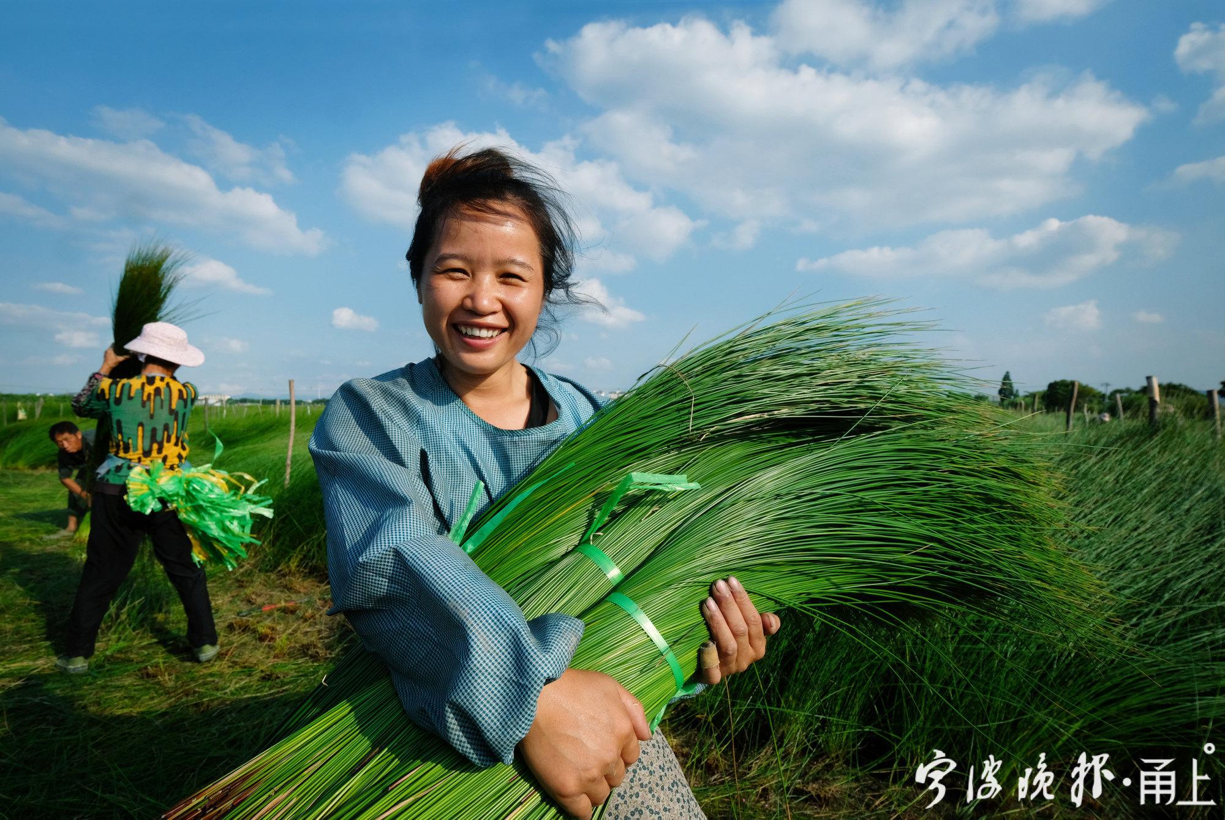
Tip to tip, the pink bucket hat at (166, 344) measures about 34 centimeters.
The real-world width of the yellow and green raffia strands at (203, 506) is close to 57 centimeters.
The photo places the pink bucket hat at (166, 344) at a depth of 386 centimeters.
